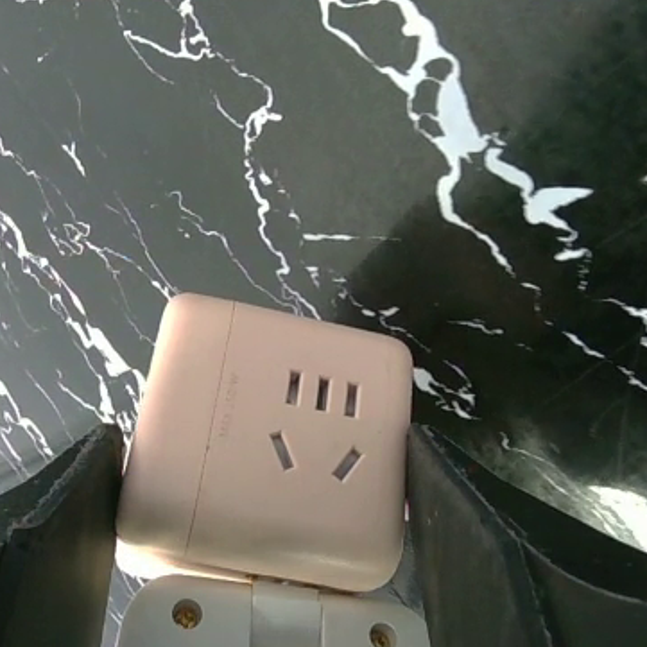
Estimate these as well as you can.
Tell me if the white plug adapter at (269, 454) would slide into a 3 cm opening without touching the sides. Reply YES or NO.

NO

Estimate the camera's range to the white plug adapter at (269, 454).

roughly 13.4 cm

